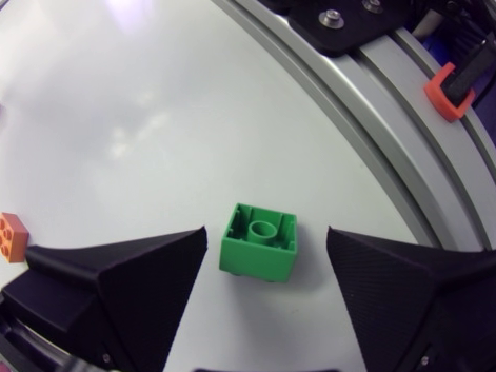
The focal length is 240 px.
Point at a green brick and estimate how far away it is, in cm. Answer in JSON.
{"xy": [258, 252], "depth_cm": 9.7}
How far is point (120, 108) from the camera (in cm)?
14.4
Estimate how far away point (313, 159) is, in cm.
14.0
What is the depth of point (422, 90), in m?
0.11
